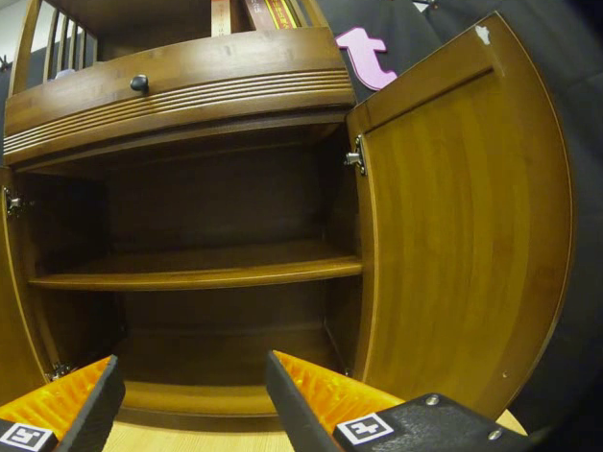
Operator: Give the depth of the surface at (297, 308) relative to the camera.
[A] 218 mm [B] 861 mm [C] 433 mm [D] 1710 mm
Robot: B
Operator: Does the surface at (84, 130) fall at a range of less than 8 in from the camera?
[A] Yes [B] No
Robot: B
